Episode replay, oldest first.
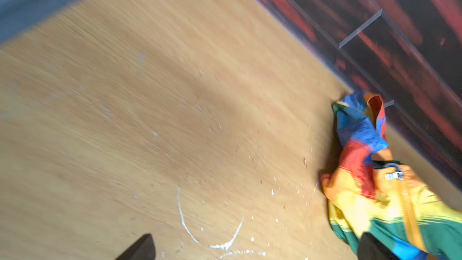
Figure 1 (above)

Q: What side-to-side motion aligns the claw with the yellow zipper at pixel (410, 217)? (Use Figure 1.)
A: It comes to 0.250 m right.
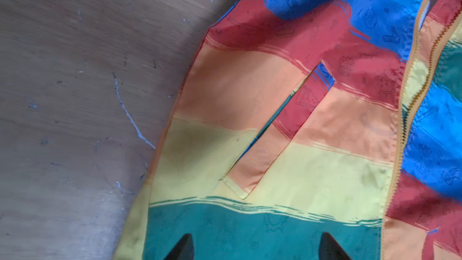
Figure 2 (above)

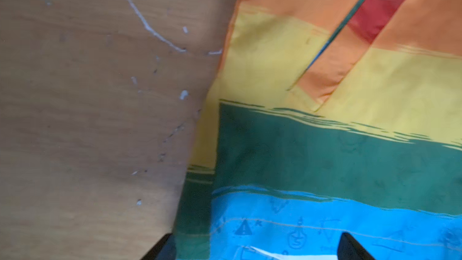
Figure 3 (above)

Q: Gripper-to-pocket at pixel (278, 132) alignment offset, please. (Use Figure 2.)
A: Adjust 0.027 m right and 0.002 m up.
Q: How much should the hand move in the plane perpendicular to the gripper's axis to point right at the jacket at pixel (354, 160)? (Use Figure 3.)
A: Adjust 0.076 m right and 0.002 m up.
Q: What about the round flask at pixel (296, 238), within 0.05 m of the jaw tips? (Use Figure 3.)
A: no
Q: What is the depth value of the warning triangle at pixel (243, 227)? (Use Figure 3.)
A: That's 0.148 m.
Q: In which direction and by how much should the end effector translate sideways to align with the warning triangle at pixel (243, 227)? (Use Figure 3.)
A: About 0.003 m left.
